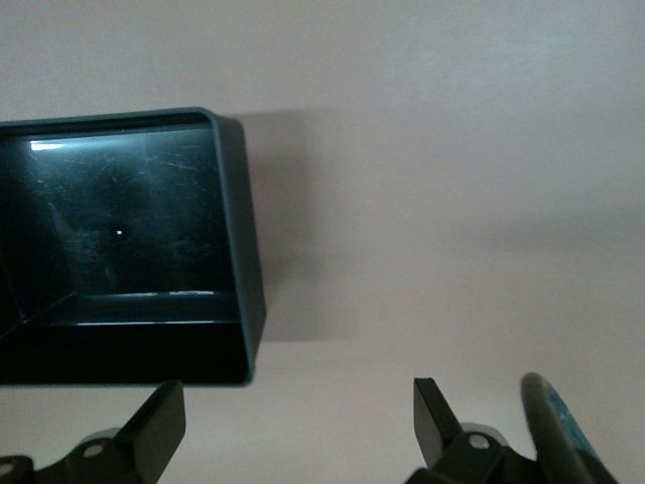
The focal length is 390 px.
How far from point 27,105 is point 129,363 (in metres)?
0.272

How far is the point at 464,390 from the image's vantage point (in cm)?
44.9

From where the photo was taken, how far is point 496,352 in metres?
0.430

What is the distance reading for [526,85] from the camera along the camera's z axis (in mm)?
342

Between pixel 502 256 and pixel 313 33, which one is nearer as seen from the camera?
pixel 313 33

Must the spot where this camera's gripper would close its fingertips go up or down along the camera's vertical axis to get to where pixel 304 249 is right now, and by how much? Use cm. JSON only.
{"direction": "up", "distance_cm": 5.3}

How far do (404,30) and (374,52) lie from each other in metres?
0.031

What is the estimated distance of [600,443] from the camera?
1.496 ft

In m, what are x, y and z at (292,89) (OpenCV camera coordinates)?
(-0.030, -0.143, 0.360)

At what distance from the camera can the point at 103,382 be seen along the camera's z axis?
13.93 inches

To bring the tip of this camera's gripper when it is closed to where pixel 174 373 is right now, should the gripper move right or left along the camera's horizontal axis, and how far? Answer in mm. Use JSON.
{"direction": "left", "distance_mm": 129}

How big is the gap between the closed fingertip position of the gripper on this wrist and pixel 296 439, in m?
0.379

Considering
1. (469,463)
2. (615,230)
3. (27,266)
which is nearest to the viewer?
(469,463)

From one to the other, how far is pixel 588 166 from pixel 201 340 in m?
0.414

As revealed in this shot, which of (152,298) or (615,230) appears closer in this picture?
(615,230)

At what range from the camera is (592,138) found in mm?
352

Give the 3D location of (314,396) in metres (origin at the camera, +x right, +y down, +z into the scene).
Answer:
(-0.012, 0.185, 0.471)

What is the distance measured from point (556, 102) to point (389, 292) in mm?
237

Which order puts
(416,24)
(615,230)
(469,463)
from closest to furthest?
(469,463)
(416,24)
(615,230)

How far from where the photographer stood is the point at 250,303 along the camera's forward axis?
34.1 cm

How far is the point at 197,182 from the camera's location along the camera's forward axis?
38.6 centimetres

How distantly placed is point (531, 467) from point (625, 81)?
371mm

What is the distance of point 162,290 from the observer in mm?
429

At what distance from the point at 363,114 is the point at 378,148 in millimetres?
35

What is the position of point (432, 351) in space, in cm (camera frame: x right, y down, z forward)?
(12.1, 12.1, 43.6)

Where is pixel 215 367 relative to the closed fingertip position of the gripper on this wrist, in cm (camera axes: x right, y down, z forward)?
(-9.2, 5.7, 20.1)

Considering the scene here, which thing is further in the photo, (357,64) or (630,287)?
(630,287)
